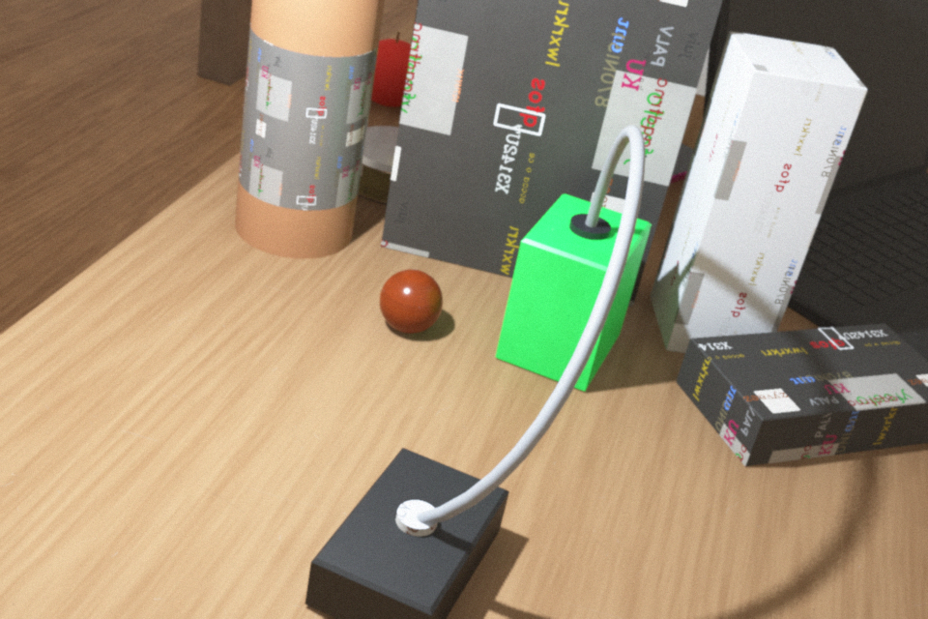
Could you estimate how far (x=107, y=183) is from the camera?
2.542 metres

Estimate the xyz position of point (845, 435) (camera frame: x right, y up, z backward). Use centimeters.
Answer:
(24.4, -8.1, -76.1)

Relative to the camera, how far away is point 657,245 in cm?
97.9

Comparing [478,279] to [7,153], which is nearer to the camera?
[478,279]

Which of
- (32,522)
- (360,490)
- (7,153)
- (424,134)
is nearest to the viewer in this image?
(32,522)

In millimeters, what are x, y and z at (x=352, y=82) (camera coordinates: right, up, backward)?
(-75, 153, -803)

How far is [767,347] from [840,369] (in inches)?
1.95

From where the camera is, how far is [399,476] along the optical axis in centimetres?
62.8

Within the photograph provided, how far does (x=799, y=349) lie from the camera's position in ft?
2.628

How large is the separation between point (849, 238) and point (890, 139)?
0.162 m

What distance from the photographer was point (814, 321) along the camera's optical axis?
0.909 m

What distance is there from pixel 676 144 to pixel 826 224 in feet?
0.929

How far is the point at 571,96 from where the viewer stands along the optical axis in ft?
2.665

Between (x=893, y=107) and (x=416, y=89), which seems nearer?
(x=416, y=89)

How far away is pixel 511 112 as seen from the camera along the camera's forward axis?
0.826 metres

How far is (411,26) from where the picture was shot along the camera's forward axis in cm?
132.9

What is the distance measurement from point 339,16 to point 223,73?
240.3 centimetres

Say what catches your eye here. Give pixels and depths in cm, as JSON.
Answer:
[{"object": "box", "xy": [808, 392], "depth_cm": 75.8}]
